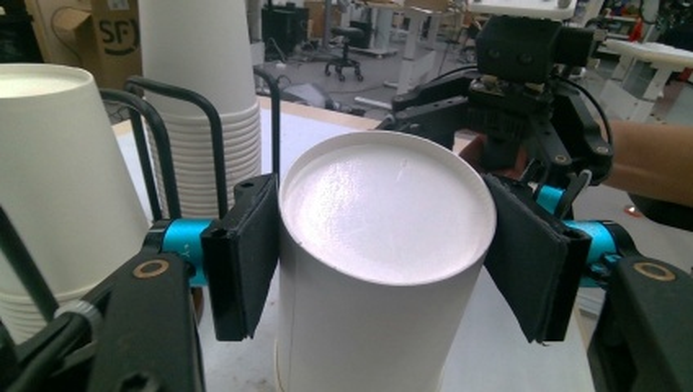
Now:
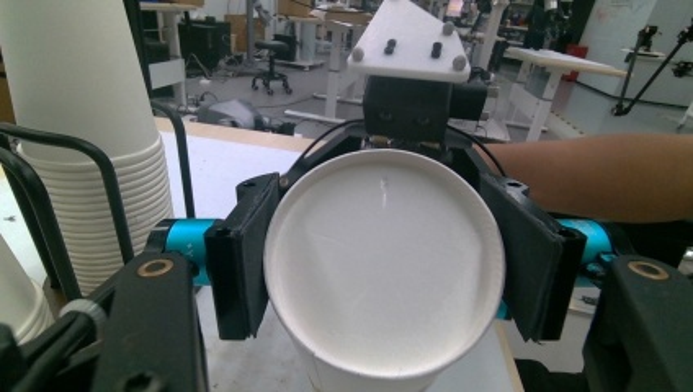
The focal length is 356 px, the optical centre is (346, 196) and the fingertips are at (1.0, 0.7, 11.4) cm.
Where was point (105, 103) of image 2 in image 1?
[217, 62]
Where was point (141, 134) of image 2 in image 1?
[243, 95]
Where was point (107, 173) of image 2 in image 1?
[215, 128]
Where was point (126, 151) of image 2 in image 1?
[230, 109]
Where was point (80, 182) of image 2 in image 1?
[192, 135]
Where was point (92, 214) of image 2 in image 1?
[199, 166]
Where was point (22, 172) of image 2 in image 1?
[151, 117]
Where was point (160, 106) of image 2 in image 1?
[260, 72]
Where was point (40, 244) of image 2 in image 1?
[153, 190]
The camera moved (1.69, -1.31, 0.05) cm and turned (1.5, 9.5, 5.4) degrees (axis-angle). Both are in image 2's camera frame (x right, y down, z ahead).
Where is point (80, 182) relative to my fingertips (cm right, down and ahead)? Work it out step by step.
Match in image 1: (192, 135)
Lens distortion: small
Corrected for the turn = (192, 135) rotated by (-1.5, -9.5, -5.4) degrees = (111, 158)
Parallax in x = 111 − 80 = 31 px
Pixels from centre = 111 − 346 = -235 px
Depth = (focal length × move right − pixels from centre × move ahead) / parallax = (356 × 1.69 − (-235) × 0.05) / 31 = (601.64 − (-11.75)) / 31 = 613.39 / 31 = 19.8 cm
Right of the camera ≈ -15.0 cm
Down from the camera ≈ -0.8 cm
Offset = (right, down, depth) − fingertips = (-15.0, -0.8, 19.8) − (1.0, 0.7, 11.4) = (-16.0, -1.5, 8.4) cm
Between the fingers? no
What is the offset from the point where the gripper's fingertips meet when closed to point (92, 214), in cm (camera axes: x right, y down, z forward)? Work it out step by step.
Match in image 1: (199, 166)
Lens distortion: small, but there's too little parallax to triangulate reliably
Depth by eye ≈ 20.7 cm
Right of the camera ≈ -15.0 cm
Down from the camera ≈ 1.1 cm
Offset = (right, down, depth) − fingertips = (-15.0, 1.1, 20.7) − (1.0, 0.7, 11.4) = (-16.0, 0.4, 9.3) cm
Between the fingers? no
